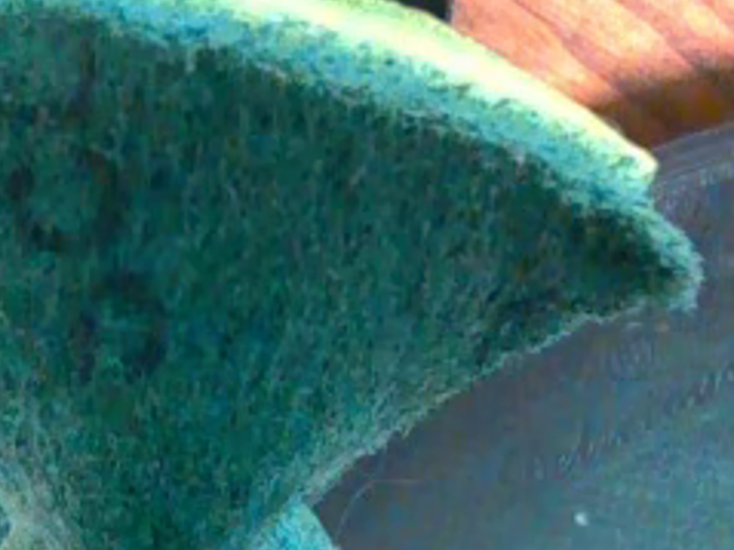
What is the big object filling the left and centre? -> a fuzzy teal-green sponge or pad
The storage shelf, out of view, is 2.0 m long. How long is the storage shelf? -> The storage shelf is 2.0 m long.
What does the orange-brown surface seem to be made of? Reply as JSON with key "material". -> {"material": "wood"}
The teal-green sponge located at column 191, row 278 — depth? In mm, please. Answer in a sentence. -> Relative to the camera, the teal-green sponge located at column 191, row 278 sits at a depth of 71 mm.
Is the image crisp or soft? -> The image is soft and somewhat blurry, with little fine detail.
Point column 293, row 102 is how far from the camera? In mm, please. Answer in a sentence. -> The estimated depth of point column 293, row 102 from the camera is 69 mm.
